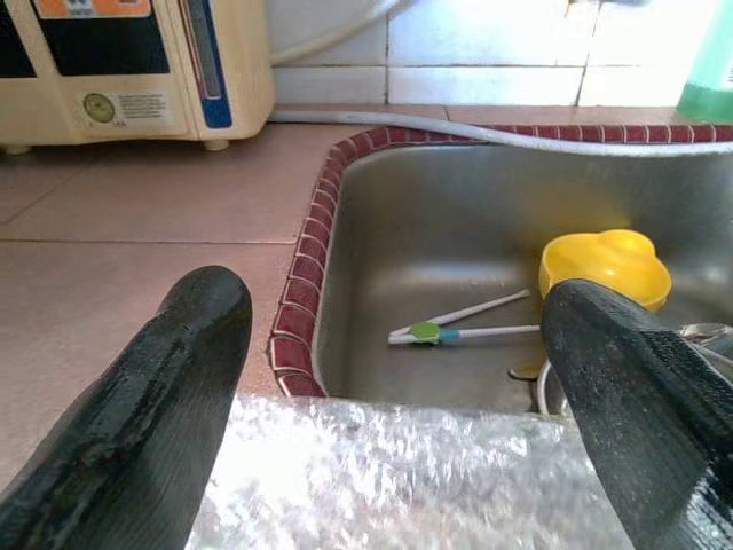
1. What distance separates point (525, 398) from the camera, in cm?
36.4 centimetres
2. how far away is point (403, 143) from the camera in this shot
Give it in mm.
406 millimetres
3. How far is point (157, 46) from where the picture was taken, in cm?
29.1 centimetres
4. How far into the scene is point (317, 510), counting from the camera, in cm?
9.9 centimetres
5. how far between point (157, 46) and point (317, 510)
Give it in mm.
301 millimetres
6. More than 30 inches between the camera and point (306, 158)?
no
